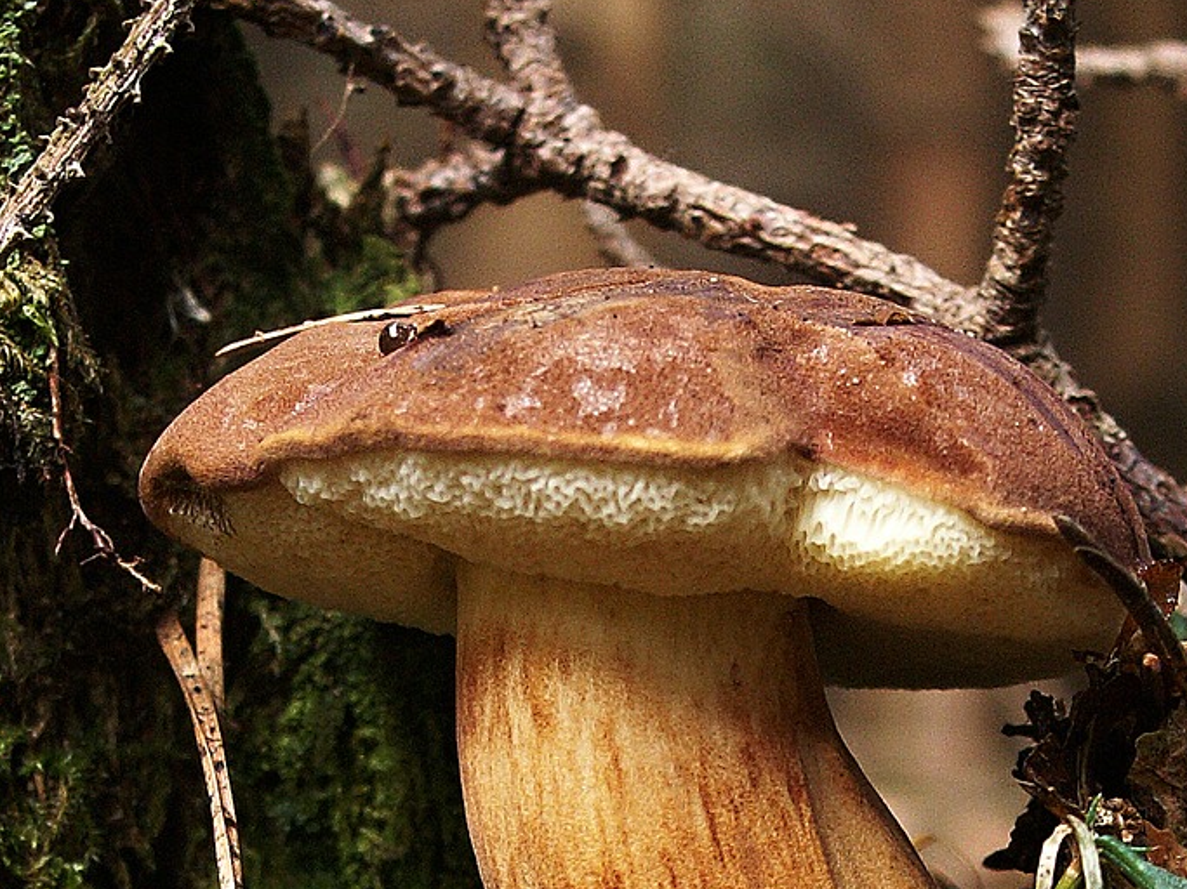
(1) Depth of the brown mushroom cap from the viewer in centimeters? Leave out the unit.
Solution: 19.8
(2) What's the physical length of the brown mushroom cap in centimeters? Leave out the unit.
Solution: 8.3
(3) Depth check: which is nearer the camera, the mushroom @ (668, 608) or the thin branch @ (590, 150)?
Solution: mushroom
